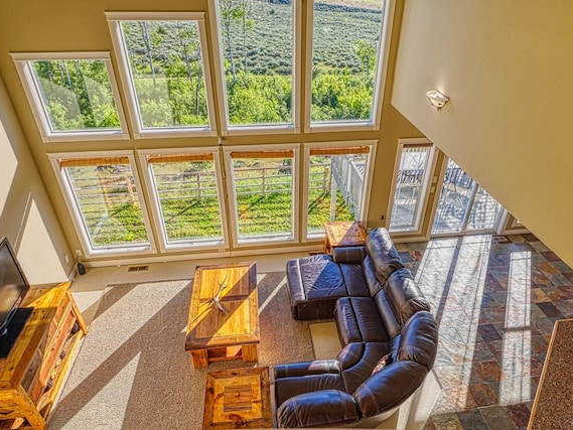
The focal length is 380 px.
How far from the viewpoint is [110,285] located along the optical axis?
5.97 metres

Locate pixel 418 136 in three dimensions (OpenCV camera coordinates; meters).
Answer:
(2.01, -1.20, 5.79)

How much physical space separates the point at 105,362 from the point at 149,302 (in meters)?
1.01

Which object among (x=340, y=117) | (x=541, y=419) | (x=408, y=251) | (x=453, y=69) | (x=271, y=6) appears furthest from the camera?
(x=408, y=251)

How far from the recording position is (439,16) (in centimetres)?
390

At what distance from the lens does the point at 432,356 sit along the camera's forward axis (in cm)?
369

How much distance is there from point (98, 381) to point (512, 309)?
5.61 meters

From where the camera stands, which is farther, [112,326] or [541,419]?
[112,326]

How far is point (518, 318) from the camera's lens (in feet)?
17.5

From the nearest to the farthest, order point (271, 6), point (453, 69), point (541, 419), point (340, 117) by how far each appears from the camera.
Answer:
point (541, 419) → point (453, 69) → point (271, 6) → point (340, 117)

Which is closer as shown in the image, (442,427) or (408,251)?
(442,427)

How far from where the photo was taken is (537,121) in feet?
8.66

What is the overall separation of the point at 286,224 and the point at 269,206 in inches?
17.8

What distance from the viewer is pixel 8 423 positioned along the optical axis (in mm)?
4031

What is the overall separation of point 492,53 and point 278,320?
400 cm

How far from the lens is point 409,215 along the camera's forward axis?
6.74 metres

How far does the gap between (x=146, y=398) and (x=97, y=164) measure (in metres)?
3.17

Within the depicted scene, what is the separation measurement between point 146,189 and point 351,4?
3.81 m

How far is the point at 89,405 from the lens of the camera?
14.3 ft

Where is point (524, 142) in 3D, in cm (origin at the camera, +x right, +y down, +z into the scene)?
(175, -53, 277)

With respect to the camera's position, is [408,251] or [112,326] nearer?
[112,326]

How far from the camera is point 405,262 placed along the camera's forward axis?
6400 mm

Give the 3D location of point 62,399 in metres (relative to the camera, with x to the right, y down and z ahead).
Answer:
(-2.53, 2.09, 4.43)
